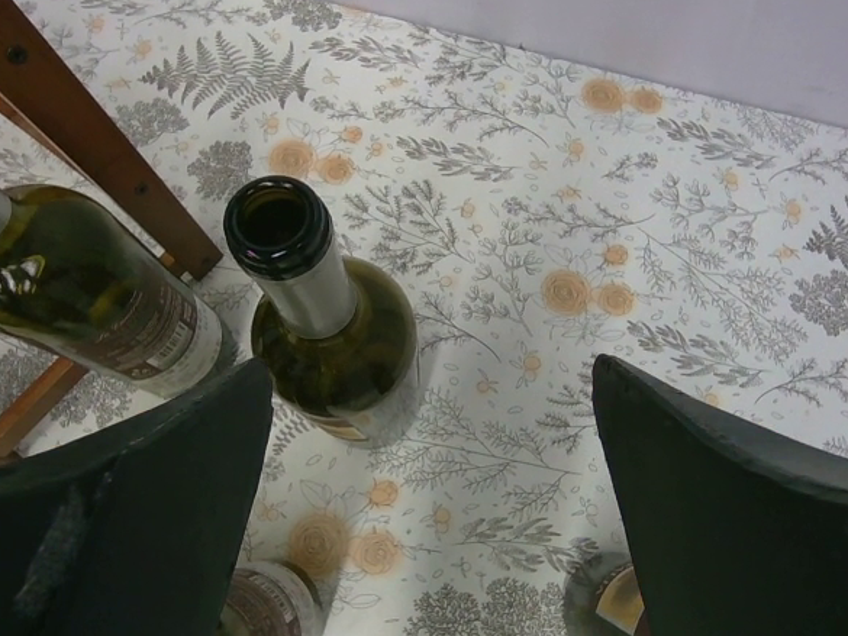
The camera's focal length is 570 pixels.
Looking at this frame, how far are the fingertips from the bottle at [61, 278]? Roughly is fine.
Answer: Distance is 19 cm.
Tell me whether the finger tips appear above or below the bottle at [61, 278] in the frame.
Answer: The finger tips appear below the bottle at [61, 278] in the frame.
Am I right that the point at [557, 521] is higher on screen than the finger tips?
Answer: No.
